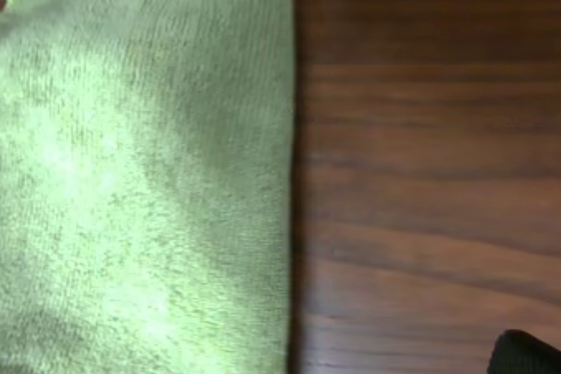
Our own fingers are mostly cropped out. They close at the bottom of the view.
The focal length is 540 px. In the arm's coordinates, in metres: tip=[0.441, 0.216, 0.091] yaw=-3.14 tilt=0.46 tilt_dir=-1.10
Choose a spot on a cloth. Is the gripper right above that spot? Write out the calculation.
Cloth: pixel (75, 210)
Where the gripper would land: (274, 286)
Error right in the picture ≈ -0.069 m
Error up in the picture ≈ 0.020 m
Picture right, in the arm's axes = (cos(yaw), sin(yaw)) = (cos(-3.14), sin(-3.14)) = (-1.000, -0.002)
Picture up, in the arm's axes = (-sin(yaw), cos(yaw)) = (0.002, -1.000)
Move = error right × picture right + error up × picture up = -0.069 × (-1.000, -0.002) + 0.020 × (0.002, -1.000) = (0.069, -0.020) m
Goal = tip + move = (0.441, 0.216) + (0.069, -0.020) = (0.510, 0.196) m
Distance to move = √(0.069² + (-0.020)²) = 0.072 m
Lined up (within 0.02 m)? 0.072 ≥ 0.02, so no
